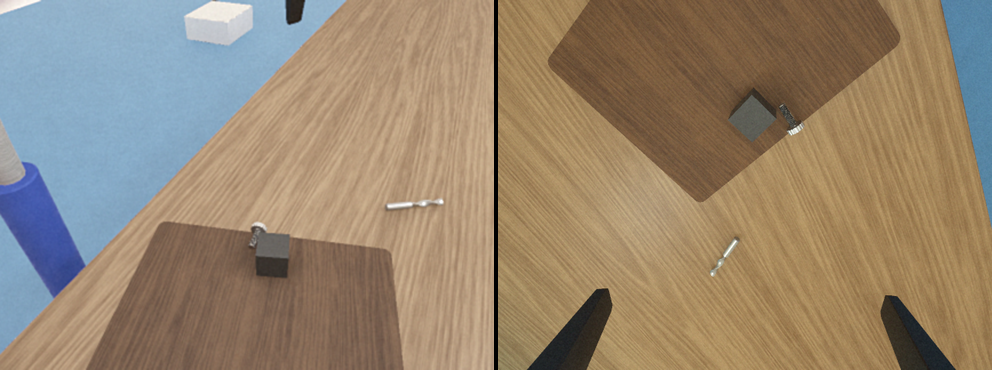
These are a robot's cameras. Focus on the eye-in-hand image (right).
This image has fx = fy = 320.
* **point-to-point distance the bolt seen at column 791, row 120–the block seen at column 753, row 115:** 57 mm
* **viewer distance to the surface at column 524, row 81:** 438 mm
* **camera range to the block seen at column 753, row 115:** 392 mm
* **distance from camera to the bolt seen at column 791, row 120:** 419 mm
* **the surface at column 933, row 170 camera distance:** 457 mm
* **range to the surface at column 562, row 247:** 573 mm
* **camera range to the surface at column 828, row 256:** 542 mm
* **est. distance the surface at column 966, row 76 to the surface at column 956, row 351:** 1007 mm
